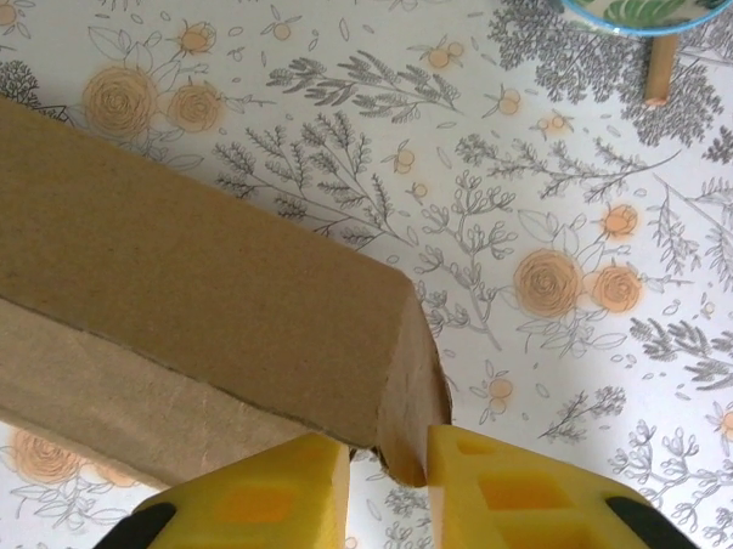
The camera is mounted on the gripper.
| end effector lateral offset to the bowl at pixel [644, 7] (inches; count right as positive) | 5.7 |
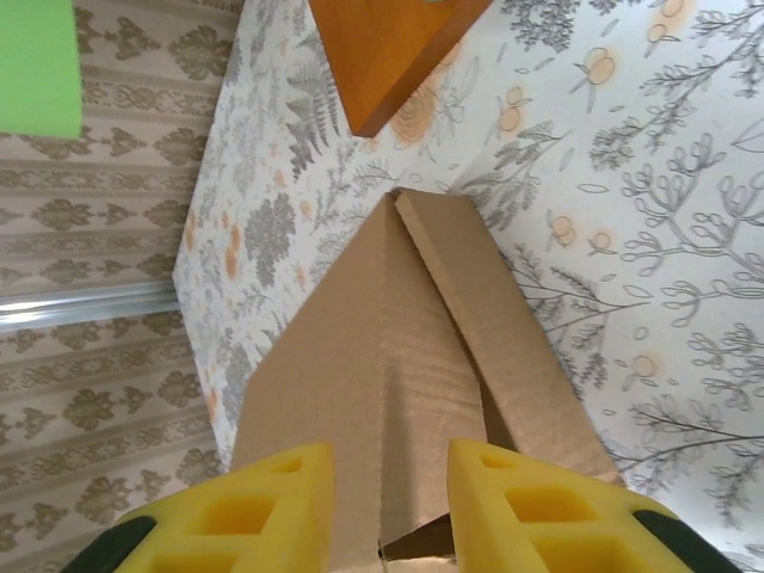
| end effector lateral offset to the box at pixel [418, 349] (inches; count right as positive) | 0.5 |
